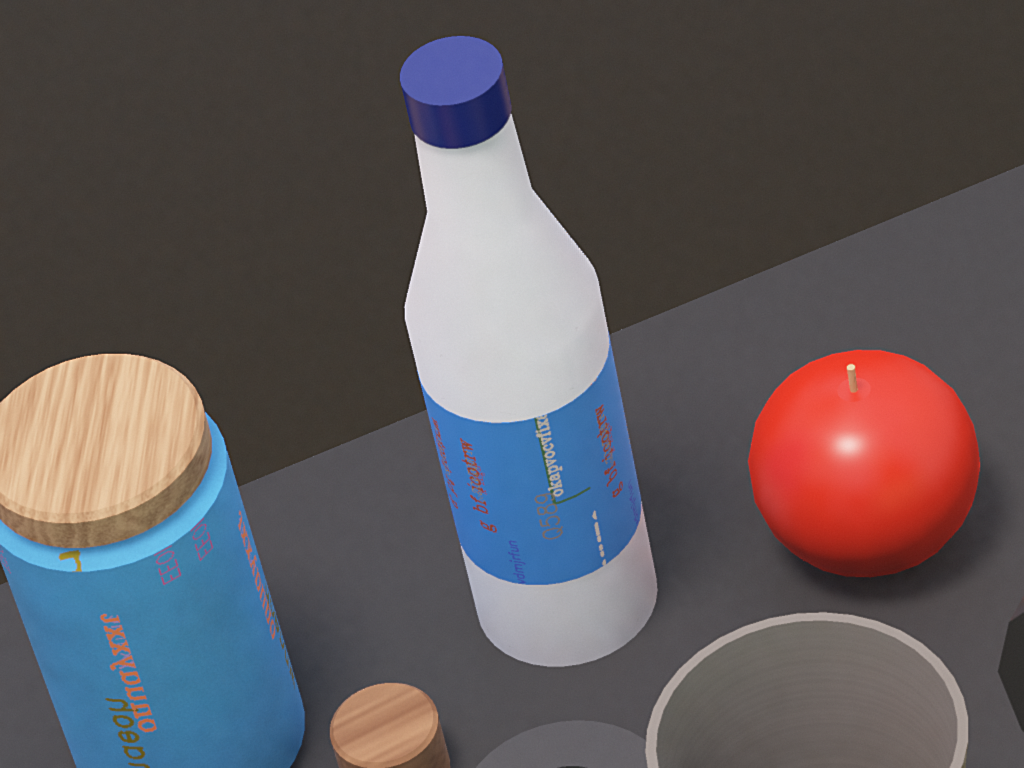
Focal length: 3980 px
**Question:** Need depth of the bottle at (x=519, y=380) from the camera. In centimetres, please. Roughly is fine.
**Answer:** about 120 cm

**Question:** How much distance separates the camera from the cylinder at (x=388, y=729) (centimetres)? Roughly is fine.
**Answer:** about 125 cm

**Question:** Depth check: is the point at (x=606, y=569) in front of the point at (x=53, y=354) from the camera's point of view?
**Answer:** yes

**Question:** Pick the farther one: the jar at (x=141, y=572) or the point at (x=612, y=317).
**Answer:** the point at (x=612, y=317)

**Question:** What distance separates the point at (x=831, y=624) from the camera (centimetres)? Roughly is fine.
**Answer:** about 116 cm

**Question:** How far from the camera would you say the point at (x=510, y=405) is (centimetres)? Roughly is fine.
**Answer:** about 120 cm

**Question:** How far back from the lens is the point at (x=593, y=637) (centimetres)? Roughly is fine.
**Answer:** about 128 cm

